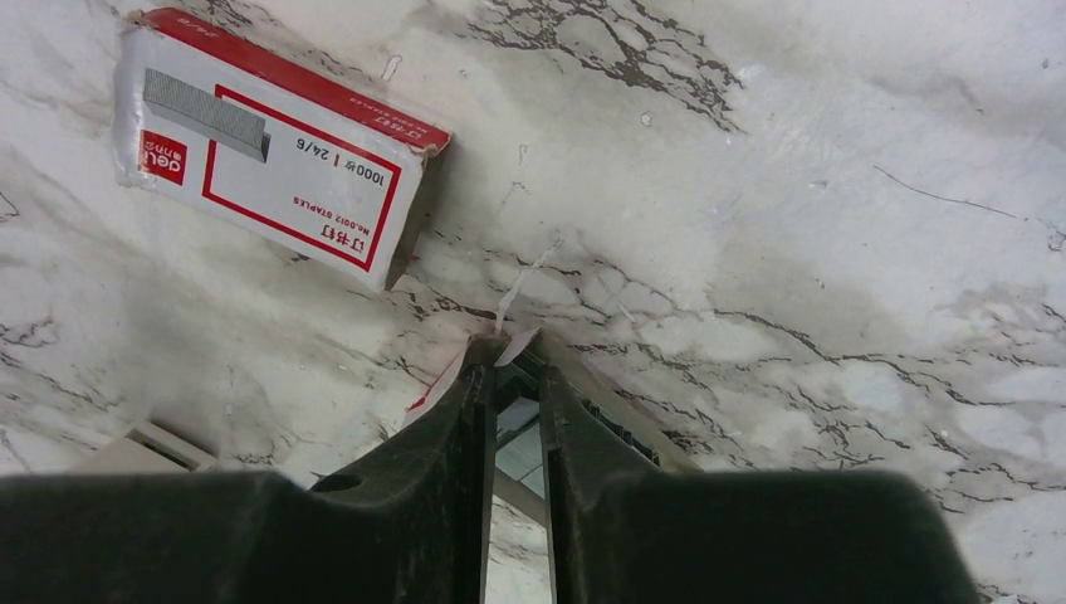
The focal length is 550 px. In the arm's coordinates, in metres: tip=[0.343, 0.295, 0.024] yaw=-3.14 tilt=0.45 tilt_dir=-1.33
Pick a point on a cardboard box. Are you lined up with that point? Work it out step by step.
Cardboard box: pixel (245, 137)
Where the gripper would land: (518, 370)
Gap right in the picture ≈ -0.057 m
Gap up in the picture ≈ 0.064 m
Picture right, in the arm's axes = (cos(yaw), sin(yaw)) = (cos(-3.14), sin(-3.14)) = (-1.000, -0.002)
Picture up, in the arm's axes = (-sin(yaw), cos(yaw)) = (0.002, -1.000)
Move = gap right · picture right + gap up · picture up = -0.057 · (-1.000, -0.002) + 0.064 · (0.002, -1.000) = (0.057, -0.064) m
Goal = tip + move = (0.343, 0.295) + (0.057, -0.064) = (0.400, 0.231) m
Length of the move = √(0.057² + (-0.064)²) = 0.086 m
Lined up (within 0.02 m)? 0.086 ≥ 0.02, so no
